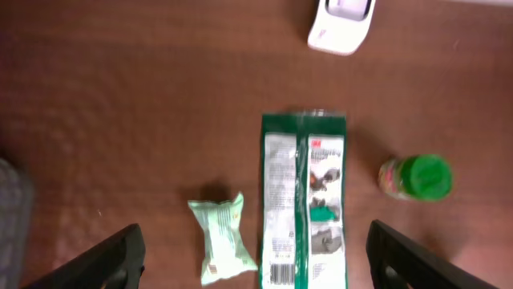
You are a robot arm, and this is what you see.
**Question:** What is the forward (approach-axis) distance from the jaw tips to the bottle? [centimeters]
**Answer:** 23.9 cm.

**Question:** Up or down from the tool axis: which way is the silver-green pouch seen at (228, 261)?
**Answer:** Down.

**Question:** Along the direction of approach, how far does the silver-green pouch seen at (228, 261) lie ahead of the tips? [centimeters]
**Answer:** 18.2 cm.

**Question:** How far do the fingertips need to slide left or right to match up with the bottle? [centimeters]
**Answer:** 22.5 cm right.

